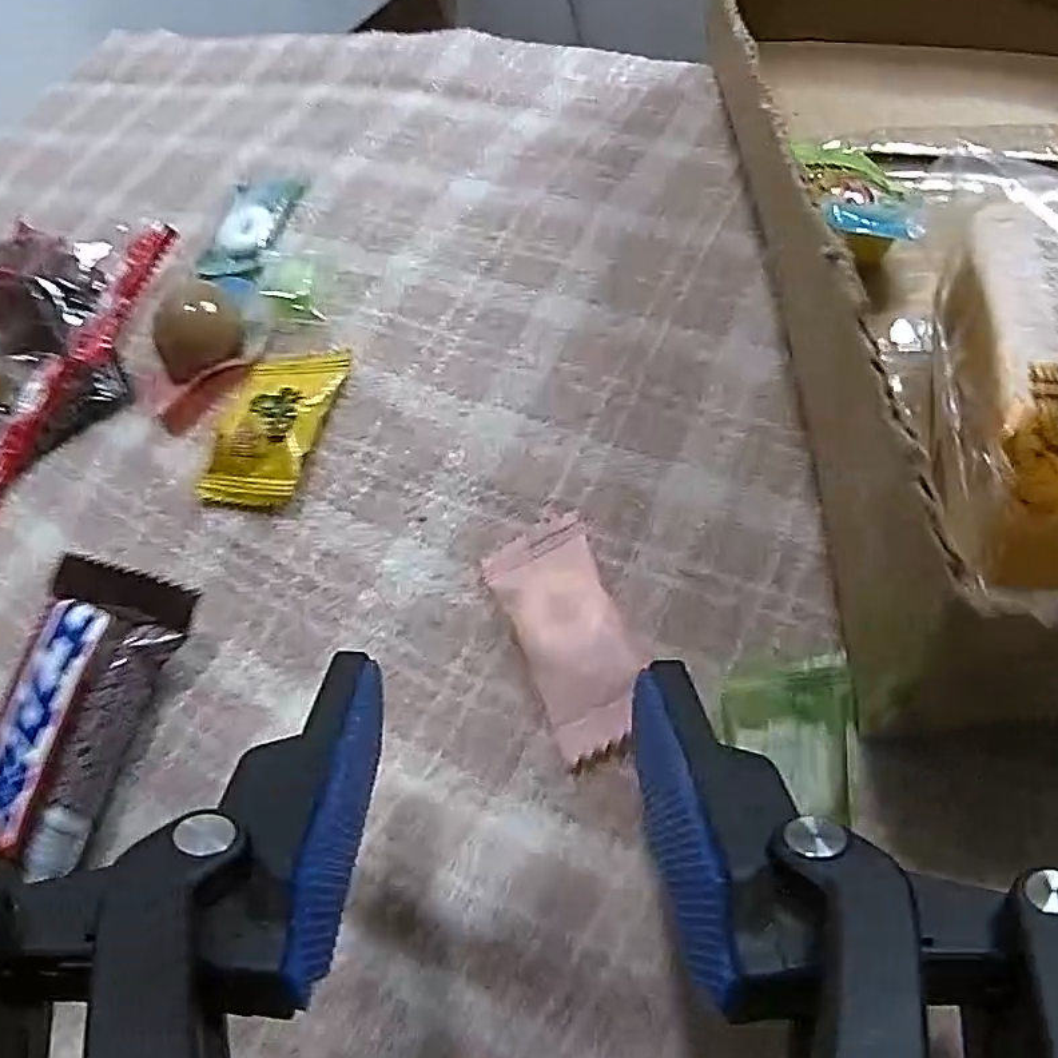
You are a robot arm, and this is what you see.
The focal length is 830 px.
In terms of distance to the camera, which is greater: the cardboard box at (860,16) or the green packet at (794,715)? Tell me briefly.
Looks like the cardboard box.

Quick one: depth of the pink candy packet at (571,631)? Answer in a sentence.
Its depth is about 15.5 cm.

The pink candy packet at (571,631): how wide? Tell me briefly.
Around 1.9 cm across.

